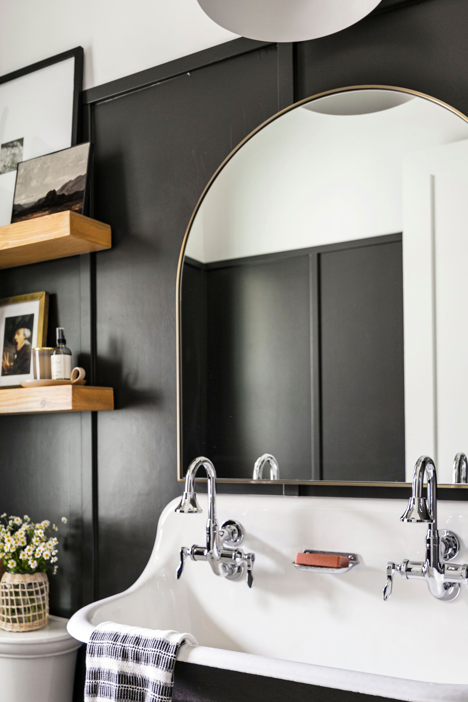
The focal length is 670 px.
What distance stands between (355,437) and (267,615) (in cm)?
40

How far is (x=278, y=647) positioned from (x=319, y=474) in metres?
0.35

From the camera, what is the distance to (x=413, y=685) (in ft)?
2.82

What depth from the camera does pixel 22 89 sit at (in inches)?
76.3

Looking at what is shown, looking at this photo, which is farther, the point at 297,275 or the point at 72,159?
the point at 72,159

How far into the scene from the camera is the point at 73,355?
1.79 meters

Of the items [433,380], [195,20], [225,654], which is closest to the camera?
[225,654]

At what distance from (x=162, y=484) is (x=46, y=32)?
133 centimetres

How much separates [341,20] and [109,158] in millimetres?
712

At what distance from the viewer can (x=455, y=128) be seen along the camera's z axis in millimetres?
1315

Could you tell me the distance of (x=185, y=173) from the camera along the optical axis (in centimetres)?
166

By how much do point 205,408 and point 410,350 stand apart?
0.49 meters

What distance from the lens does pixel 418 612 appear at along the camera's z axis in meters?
1.22

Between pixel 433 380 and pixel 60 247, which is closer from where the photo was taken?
pixel 433 380

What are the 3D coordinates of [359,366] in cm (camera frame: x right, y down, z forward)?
(26, 3, 138)

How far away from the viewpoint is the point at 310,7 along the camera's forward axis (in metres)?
1.33

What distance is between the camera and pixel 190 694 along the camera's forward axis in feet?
3.43

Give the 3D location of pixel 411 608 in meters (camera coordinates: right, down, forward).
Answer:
(0.32, 0.47, 1.22)

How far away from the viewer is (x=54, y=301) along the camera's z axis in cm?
185

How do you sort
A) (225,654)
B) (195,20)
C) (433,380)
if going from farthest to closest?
(195,20) → (433,380) → (225,654)

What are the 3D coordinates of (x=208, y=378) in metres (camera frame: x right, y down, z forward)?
(-0.06, 0.06, 1.56)

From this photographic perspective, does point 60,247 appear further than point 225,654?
Yes

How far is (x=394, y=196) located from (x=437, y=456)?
0.53m
